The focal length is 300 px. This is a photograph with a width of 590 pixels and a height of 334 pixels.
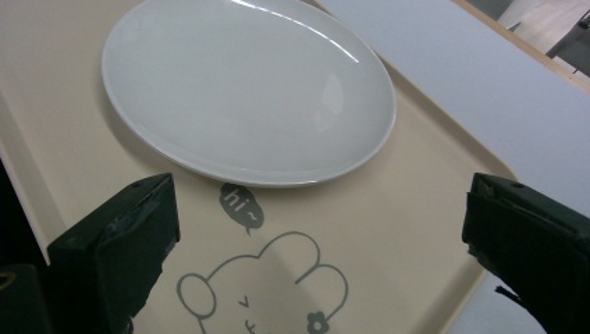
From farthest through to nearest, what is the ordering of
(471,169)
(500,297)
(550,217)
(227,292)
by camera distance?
(471,169)
(500,297)
(227,292)
(550,217)

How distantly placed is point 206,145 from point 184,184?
0.094 feet

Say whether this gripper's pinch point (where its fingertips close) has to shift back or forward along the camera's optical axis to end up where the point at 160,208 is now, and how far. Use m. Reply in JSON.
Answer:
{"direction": "back", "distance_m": 0.034}

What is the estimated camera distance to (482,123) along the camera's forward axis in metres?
0.276

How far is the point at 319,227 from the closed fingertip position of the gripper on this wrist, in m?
0.068

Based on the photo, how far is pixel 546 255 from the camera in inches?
2.58

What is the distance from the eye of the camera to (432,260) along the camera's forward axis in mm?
180

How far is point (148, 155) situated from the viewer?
0.571ft

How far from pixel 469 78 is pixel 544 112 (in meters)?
0.087

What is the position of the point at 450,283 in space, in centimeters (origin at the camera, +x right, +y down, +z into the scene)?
(9.0, 6.7, 17.4)

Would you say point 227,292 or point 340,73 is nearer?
point 227,292

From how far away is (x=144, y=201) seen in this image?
0.073 meters

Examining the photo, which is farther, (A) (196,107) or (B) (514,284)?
(A) (196,107)

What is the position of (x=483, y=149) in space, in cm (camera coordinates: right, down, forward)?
(14.9, -1.3, 23.7)

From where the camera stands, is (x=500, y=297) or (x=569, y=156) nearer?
(x=500, y=297)

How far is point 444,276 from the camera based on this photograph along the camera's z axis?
0.578ft

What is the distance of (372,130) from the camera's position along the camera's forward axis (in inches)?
8.54

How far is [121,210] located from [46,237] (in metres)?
0.097

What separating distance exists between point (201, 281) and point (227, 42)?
0.614 feet

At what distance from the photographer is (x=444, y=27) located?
0.369 meters

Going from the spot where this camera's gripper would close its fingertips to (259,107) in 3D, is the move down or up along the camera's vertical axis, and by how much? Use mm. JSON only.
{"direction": "up", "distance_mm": 48}

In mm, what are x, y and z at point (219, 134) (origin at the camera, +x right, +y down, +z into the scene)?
(-48, -21, 193)

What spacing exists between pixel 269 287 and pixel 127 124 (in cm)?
11.7

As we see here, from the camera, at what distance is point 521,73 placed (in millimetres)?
351

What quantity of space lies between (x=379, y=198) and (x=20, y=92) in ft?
0.741

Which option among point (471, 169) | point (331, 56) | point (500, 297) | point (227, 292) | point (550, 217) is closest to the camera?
point (550, 217)

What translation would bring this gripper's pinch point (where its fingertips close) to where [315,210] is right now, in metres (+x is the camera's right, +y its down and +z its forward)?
(0.003, 0.020, 0.067)
